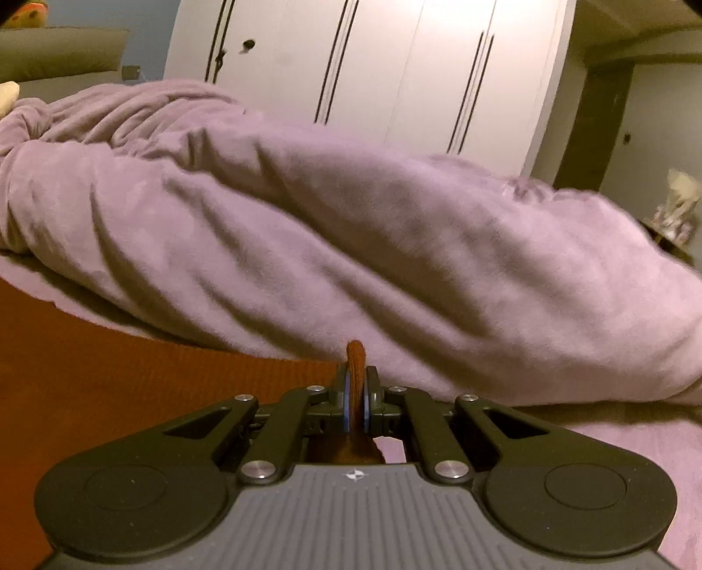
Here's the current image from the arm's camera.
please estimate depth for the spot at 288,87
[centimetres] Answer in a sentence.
I'd estimate 161.0 centimeters.
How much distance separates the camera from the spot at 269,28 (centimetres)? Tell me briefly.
Roughly 141.2 centimeters from the viewpoint.
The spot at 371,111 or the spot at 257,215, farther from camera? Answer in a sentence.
That's the spot at 371,111.
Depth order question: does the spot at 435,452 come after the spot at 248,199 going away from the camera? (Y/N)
N
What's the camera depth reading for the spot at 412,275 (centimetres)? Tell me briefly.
About 20.5 centimeters from the camera.
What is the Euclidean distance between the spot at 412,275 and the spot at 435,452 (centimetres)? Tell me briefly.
approx 15.2 centimeters
